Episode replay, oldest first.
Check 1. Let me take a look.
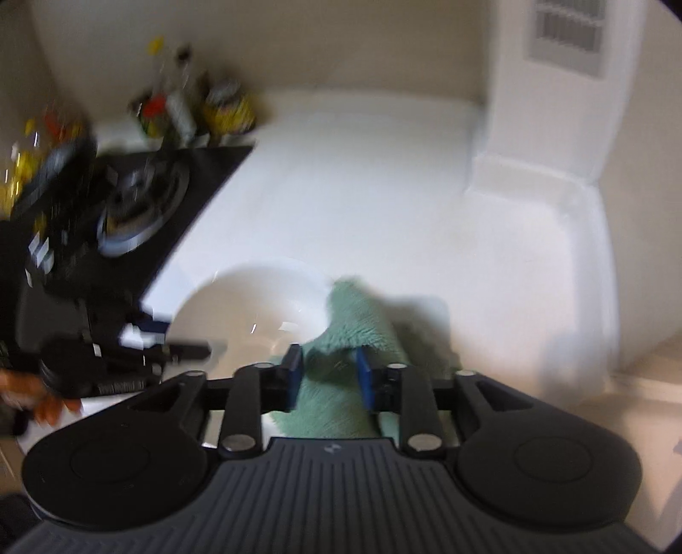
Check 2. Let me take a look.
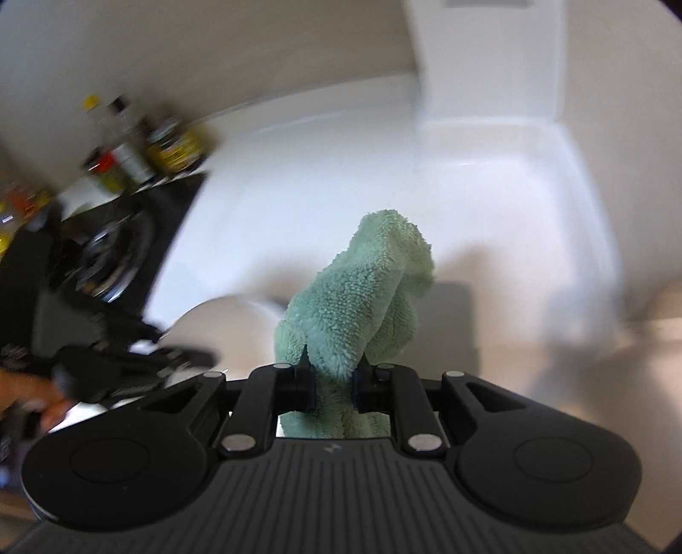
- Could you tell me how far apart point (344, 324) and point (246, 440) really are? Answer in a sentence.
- The estimated distance from point (246, 440) to point (344, 324) is 6 cm.
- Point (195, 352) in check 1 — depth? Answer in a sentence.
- Point (195, 352) in check 1 appears at a camera distance of 24 cm.
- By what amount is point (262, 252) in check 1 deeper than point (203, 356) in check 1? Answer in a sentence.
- Along the optical axis, point (262, 252) in check 1 is offset behind point (203, 356) in check 1 by 10 cm.
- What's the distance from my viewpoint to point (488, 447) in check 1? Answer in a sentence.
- Point (488, 447) in check 1 sits 5 cm from the camera.
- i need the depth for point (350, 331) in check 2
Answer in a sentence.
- The estimated depth of point (350, 331) in check 2 from the camera is 11 cm.
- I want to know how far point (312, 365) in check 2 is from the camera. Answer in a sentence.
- The image puts point (312, 365) in check 2 at a depth of 10 cm.
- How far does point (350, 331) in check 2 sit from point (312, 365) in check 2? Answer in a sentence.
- The direct distance between point (312, 365) in check 2 and point (350, 331) in check 2 works out to 2 cm.
